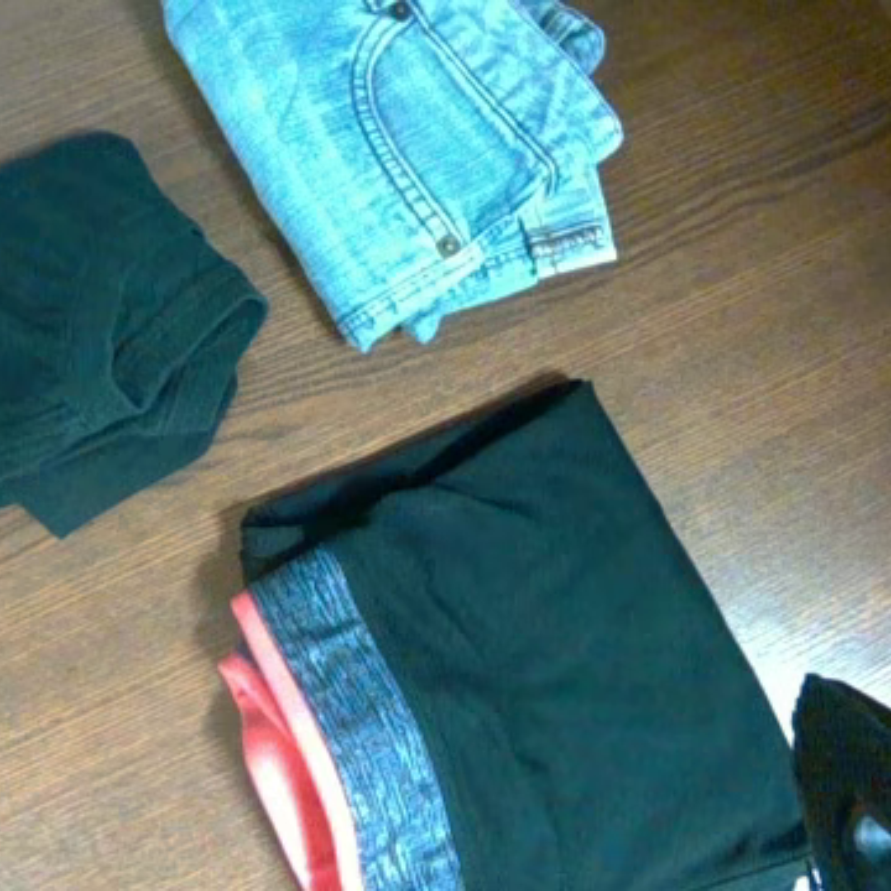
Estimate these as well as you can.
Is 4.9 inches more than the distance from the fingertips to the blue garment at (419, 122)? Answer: nope
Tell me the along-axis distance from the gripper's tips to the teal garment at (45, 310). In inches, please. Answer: 10.1 inches
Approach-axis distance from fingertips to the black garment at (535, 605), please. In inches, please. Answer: 8.1 inches
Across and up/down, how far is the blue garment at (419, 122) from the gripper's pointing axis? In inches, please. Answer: right 1.1 inches, up 2.1 inches
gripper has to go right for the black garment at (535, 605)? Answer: yep
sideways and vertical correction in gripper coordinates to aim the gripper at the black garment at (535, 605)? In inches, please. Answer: right 3.0 inches, down 5.1 inches
